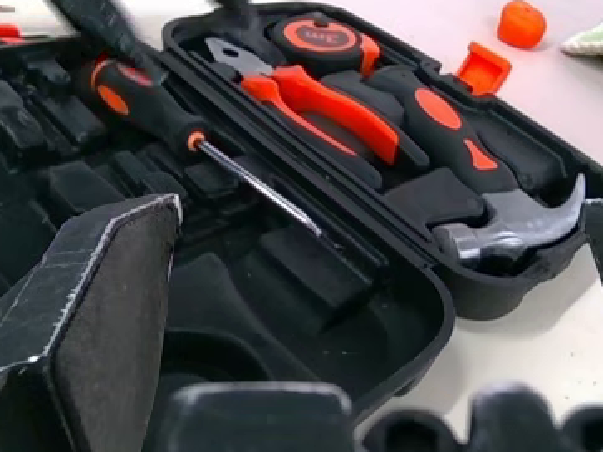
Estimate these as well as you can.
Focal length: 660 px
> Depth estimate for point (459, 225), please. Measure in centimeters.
approx. 27.0 cm
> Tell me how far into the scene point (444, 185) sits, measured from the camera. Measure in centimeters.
approx. 28.8 cm
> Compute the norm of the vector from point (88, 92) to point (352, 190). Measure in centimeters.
approx. 13.9 cm
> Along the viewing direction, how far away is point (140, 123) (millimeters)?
approx. 295 mm
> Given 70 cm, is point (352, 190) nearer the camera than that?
yes
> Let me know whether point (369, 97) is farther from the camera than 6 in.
yes
